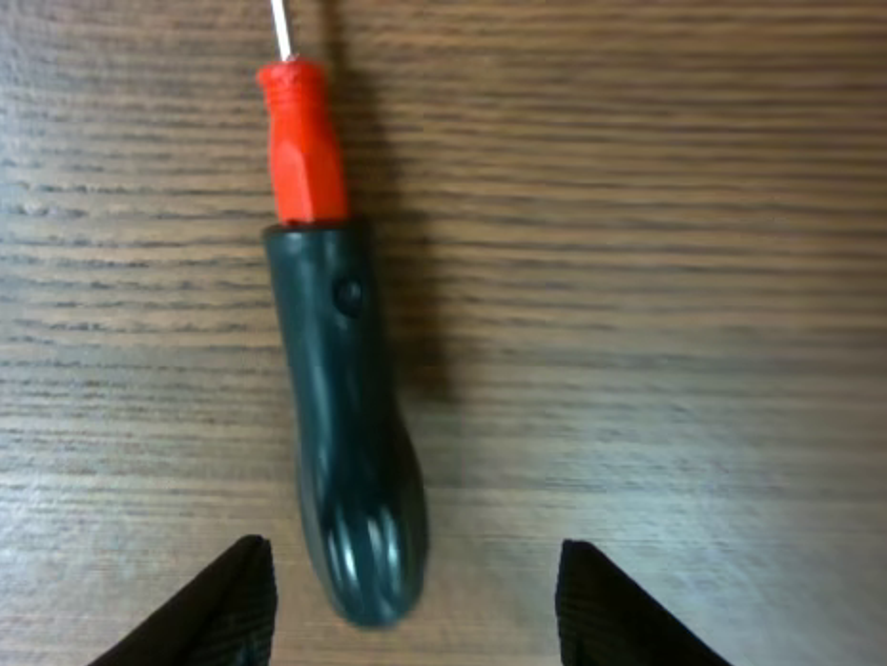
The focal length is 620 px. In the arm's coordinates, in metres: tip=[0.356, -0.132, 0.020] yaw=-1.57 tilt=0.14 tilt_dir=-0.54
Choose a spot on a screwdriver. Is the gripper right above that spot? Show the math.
Screwdriver: at (357, 468)
Going straight down, the gripper lands at: (412, 519)
Gap right in the image ≈ -0.010 m
Gap up in the image ≈ 0.011 m
Image right, in the arm's axes = (cos(yaw), sin(yaw)) = (cos(-1.57), sin(-1.57)) = (0.001, -1.000)
Image up, in the arm's axes = (-sin(yaw), cos(yaw)) = (1.000, 0.001)
Move = gap right · image right + gap up · image up = -0.010 · (0.001, -1.000) + 0.011 · (1.000, 0.001) = (0.011, 0.010) m
New position = tip + move = (0.356, -0.132) + (0.011, 0.010) = (0.367, -0.122) m
Length of the move = √(0.011² + 0.010²) = 0.015 m
Lined up (within 0.02 m)? 0.015 < 0.02, so yes
